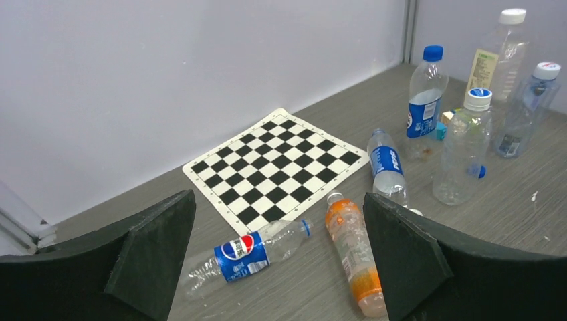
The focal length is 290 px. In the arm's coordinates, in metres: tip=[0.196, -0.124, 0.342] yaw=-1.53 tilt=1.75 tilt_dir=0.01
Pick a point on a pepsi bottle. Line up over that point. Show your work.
Pepsi bottle: at (237, 259)
Where the gripper would land: below the picture
Offset right in the picture ~ -0.118 m
Offset up in the picture ~ 0.148 m
Picture right, in the arm's axes = (cos(yaw), sin(yaw)) = (cos(-1.53), sin(-1.53)) = (0.041, -0.999)
Picture up, in the arm's axes = (-sin(yaw), cos(yaw)) = (0.999, 0.041)
Move = offset right * picture right + offset up * picture up = -0.118 * (0.041, -0.999) + 0.148 * (0.999, 0.041) = (0.143, 0.124) m
Target = tip + move = (0.196, -0.124) + (0.143, 0.124) = (0.339, 0.000) m
Length of the move = sqrt(0.143**2 + 0.124**2) = 0.189 m
Already lined up (within 0.02 m)? 0.189 >= 0.02, so no
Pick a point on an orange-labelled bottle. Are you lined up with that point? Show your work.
Orange-labelled bottle: at (345, 219)
Where the gripper would land: below the picture
Offset right in the picture ~ 0.058 m
Offset up in the picture ~ 0.194 m
Picture right, in the arm's axes = (cos(yaw), sin(yaw)) = (cos(-1.53), sin(-1.53)) = (0.041, -0.999)
Picture up, in the arm's axes = (-sin(yaw), cos(yaw)) = (0.999, 0.041)
Move = offset right * picture right + offset up * picture up = 0.058 * (0.041, -0.999) + 0.194 * (0.999, 0.041) = (0.196, -0.050) m
Target = tip + move = (0.196, -0.124) + (0.196, -0.050) = (0.392, -0.174) m
Length of the move = sqrt(0.196**2 + (-0.050)**2) = 0.202 m
Lined up (within 0.02 m)? 0.202 >= 0.02, so no
